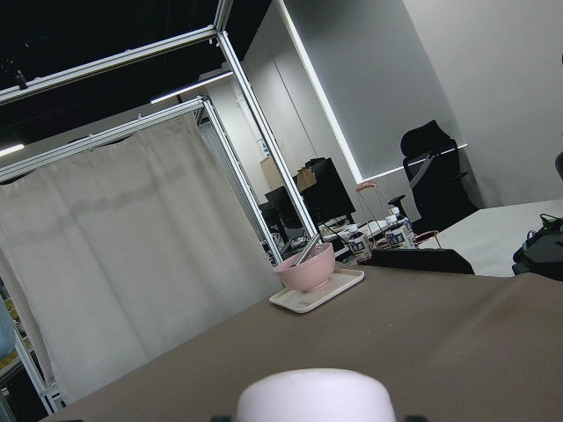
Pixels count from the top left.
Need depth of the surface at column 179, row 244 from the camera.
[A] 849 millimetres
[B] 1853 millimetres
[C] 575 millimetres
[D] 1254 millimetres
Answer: B
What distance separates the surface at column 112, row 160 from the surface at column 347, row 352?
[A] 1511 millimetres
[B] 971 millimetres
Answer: A
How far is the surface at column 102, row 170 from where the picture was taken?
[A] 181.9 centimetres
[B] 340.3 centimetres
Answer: A
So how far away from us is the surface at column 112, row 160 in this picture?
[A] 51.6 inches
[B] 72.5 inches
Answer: B
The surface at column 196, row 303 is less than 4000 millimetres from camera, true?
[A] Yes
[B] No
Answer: A
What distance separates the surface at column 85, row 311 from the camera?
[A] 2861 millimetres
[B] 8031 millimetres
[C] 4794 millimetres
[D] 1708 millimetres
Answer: D
